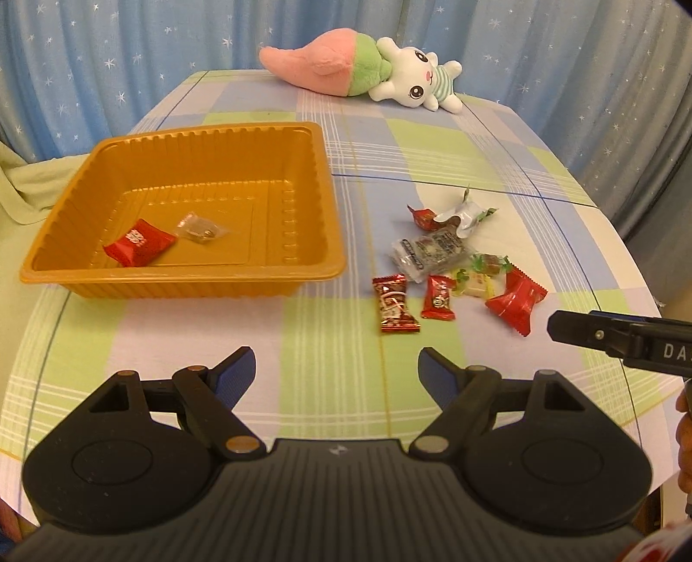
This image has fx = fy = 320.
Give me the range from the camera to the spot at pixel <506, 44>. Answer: 58.2 centimeters from the camera.
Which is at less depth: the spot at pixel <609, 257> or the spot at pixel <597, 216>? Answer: Looks like the spot at pixel <609, 257>.
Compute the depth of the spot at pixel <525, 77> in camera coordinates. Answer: Approximately 70.5 centimeters.
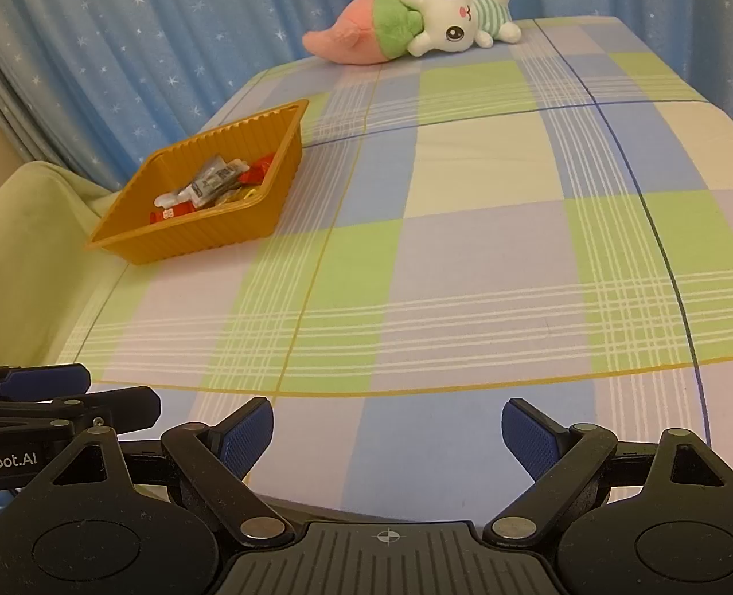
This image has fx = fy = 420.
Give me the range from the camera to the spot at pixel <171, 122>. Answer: 113.9 centimeters from the camera.
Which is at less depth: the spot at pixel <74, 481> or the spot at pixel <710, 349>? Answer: Looks like the spot at pixel <74, 481>.
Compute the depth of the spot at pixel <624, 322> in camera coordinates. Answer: Approximately 25.4 centimeters.
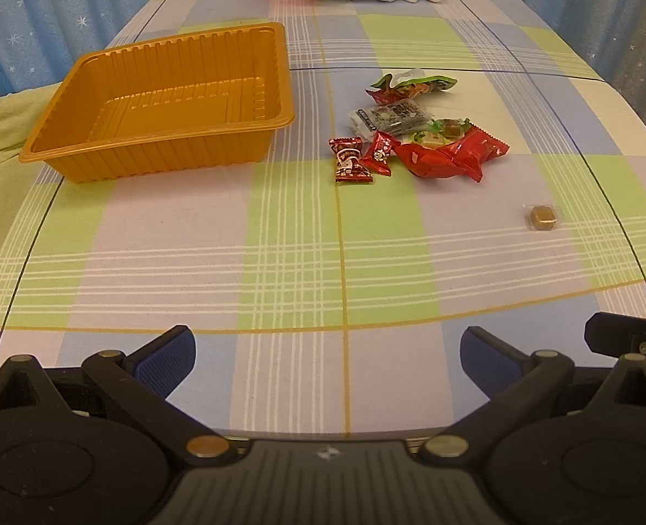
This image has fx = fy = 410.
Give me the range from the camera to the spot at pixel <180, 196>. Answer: 36.5 centimeters from the camera.
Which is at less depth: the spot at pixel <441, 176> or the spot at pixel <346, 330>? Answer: Looks like the spot at pixel <346, 330>.
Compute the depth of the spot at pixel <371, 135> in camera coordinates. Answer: Approximately 38.3 centimeters.
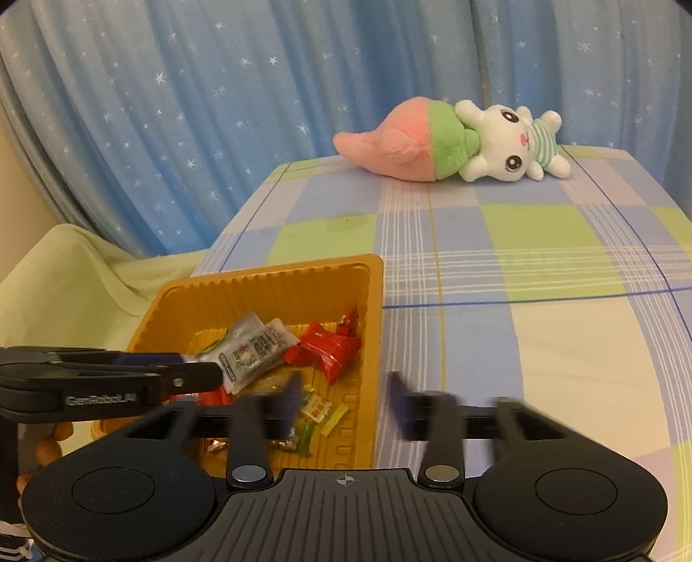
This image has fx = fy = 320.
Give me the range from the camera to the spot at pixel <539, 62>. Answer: 50.4 centimeters from the camera.
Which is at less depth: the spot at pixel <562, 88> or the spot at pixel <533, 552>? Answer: Looks like the spot at pixel <533, 552>.
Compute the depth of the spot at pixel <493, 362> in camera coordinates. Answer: Approximately 26.6 centimeters.
